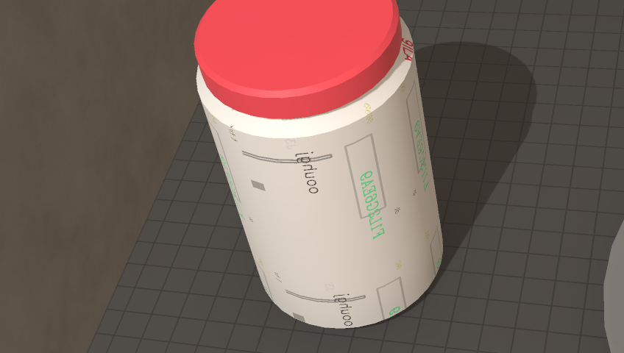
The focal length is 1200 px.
Input: What distance separates the jar at (324,152) from the camera?
Output: Approx. 18 in
Input: Let me know the depth of the spot at pixel (405,6).
Output: Approx. 28 in
Input: What's the depth of the spot at pixel (392,58) in this frame?
Output: Approx. 18 in
Input: Say the depth of the spot at pixel (37,64).
Output: Approx. 28 in
Input: what depth is the spot at pixel (370,192) at
Output: Approx. 19 in
Input: Distance of the spot at pixel (291,104) from the lens?
Output: Approx. 18 in
